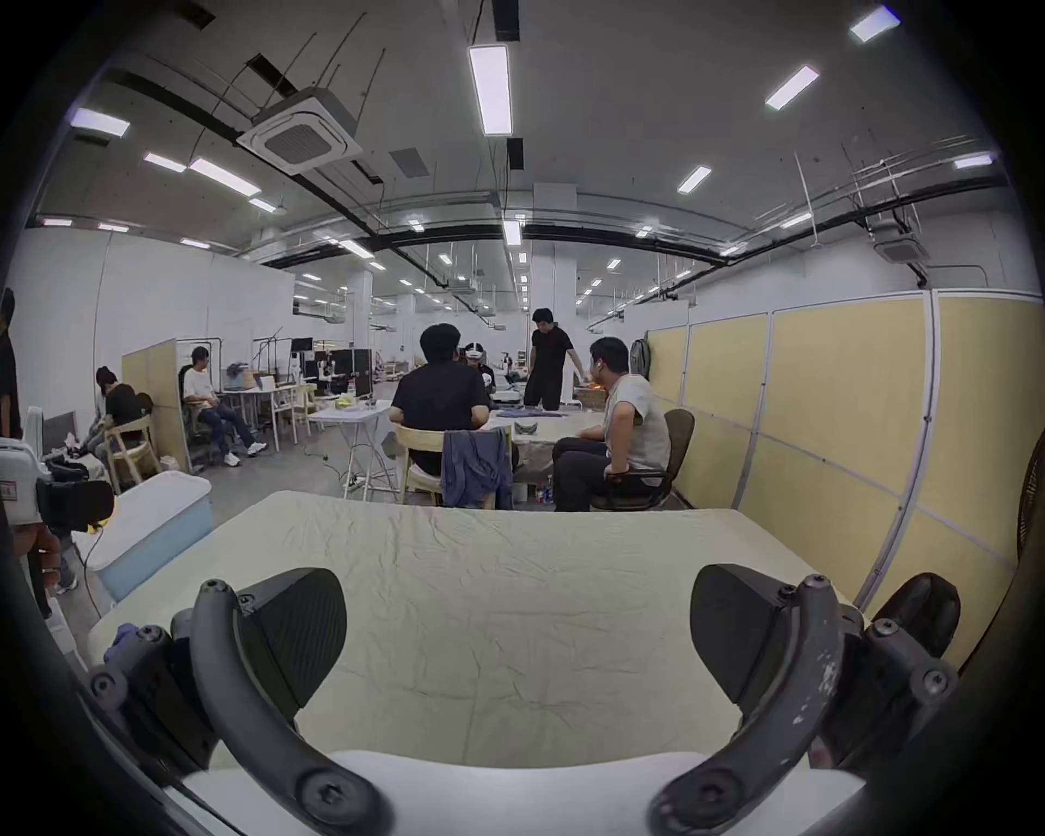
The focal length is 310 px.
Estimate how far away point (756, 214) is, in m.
5.110
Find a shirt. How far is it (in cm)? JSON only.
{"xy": [651, 442], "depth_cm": 138.0}
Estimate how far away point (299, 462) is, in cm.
273.8
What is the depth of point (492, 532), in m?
0.957
